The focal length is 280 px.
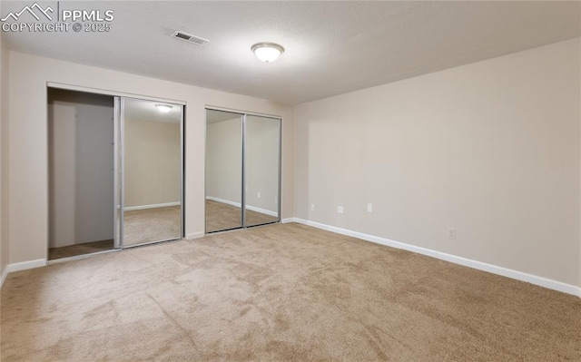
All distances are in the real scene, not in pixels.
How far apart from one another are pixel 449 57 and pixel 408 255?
2.51 meters

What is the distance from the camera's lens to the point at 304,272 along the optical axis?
123 inches

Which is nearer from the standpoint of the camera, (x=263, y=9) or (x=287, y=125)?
(x=263, y=9)

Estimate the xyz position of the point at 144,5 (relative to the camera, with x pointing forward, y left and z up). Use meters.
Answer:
(2.20, 1.16, 1.39)

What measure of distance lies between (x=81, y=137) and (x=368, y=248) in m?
4.53

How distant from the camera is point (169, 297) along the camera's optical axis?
2557mm

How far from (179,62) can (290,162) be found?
303 cm

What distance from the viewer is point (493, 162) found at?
125 inches

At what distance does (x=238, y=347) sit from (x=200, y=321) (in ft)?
1.53

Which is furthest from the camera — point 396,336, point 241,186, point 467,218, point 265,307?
point 241,186

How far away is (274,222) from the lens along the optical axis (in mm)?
5688

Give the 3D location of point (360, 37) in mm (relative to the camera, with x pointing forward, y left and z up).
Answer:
(2697, -686, 1398)

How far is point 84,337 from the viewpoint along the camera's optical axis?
195cm

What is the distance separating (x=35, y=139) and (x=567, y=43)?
576 centimetres

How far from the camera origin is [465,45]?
2.86 meters

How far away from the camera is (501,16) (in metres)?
2.31

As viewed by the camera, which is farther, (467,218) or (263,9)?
(467,218)

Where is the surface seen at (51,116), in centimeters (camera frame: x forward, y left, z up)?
(380, 329, 89)

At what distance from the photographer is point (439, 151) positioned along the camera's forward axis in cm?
365

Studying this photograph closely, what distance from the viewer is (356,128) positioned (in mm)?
4672

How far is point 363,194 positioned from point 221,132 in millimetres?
2708

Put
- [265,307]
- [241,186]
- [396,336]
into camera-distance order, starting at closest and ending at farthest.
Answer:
[396,336], [265,307], [241,186]

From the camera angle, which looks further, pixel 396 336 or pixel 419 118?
pixel 419 118
